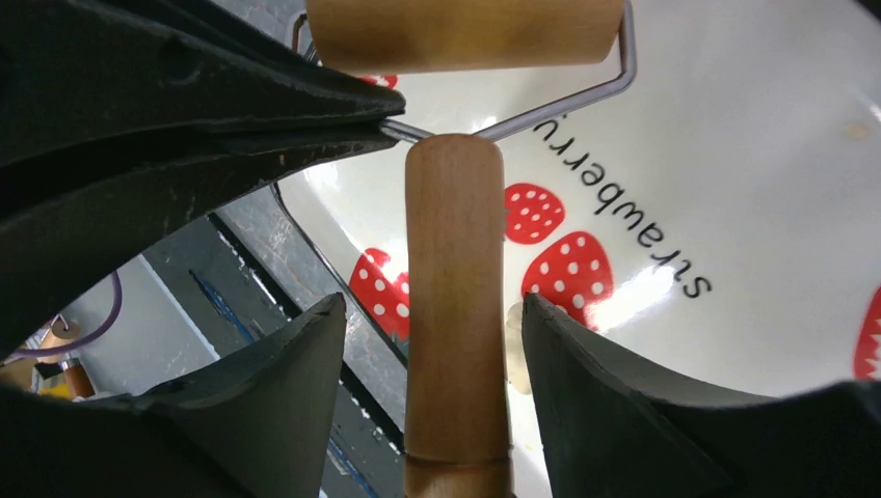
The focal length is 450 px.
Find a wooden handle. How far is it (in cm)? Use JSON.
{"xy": [457, 441], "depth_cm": 10.7}
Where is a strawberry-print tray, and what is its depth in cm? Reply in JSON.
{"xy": [692, 192], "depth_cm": 18.9}
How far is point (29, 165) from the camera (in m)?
0.066
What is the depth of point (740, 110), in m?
0.173
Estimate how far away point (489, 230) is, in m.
0.117
